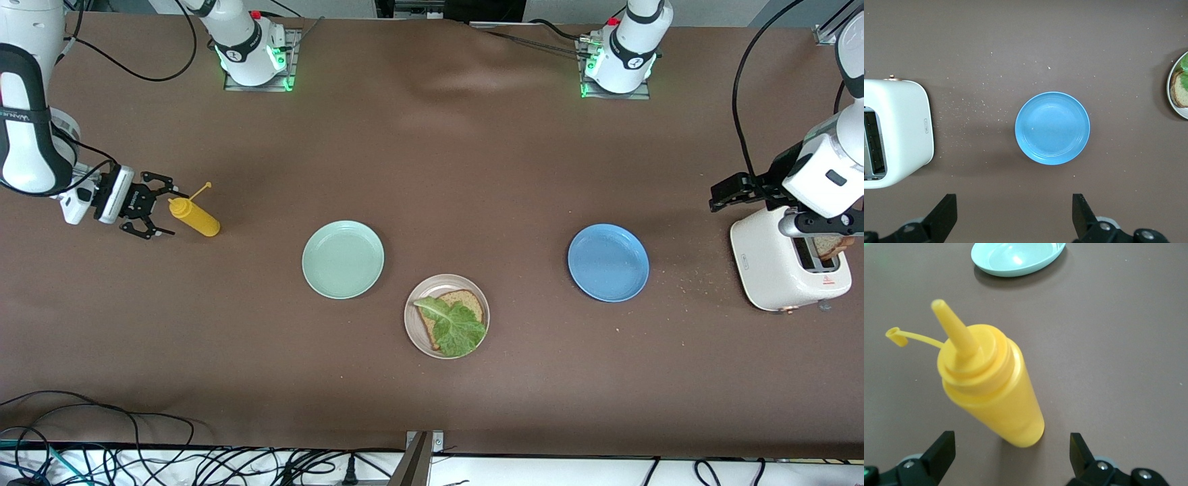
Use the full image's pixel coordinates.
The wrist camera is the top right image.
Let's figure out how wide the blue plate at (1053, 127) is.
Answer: Approx. 7.8 in
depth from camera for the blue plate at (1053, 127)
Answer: Approx. 21.1 in
